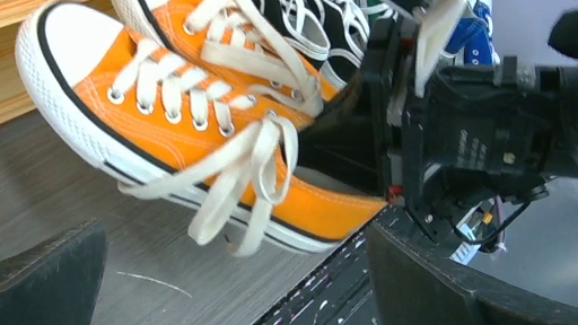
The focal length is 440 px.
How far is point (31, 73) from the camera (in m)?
0.237
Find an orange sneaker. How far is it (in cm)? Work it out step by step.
Position in the image: (192, 141)
Edges: (21, 26), (338, 241)
Apparent size = sqrt((338 - 21)**2 + (241 - 26)**2) = 383 px
Real size ~ 23.2 cm
Distance = focal length * real size / apparent size = 440 * 23.2 / 383 = 26.7 cm
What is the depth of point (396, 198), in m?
0.272
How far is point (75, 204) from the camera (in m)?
0.442
